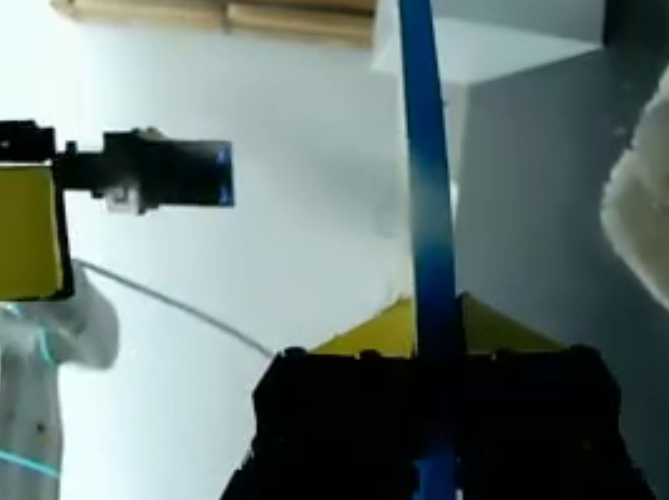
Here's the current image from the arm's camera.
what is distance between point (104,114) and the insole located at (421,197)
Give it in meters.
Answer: approximately 1.7 m
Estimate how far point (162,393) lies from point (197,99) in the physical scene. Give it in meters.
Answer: approximately 1.0 m
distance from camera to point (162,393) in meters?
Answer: approximately 1.7 m
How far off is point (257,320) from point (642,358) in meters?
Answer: approximately 1.5 m
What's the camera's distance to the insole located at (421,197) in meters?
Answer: approximately 0.1 m
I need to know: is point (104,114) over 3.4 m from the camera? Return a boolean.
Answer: false
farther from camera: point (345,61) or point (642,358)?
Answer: point (345,61)
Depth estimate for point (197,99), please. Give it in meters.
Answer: approximately 1.5 m
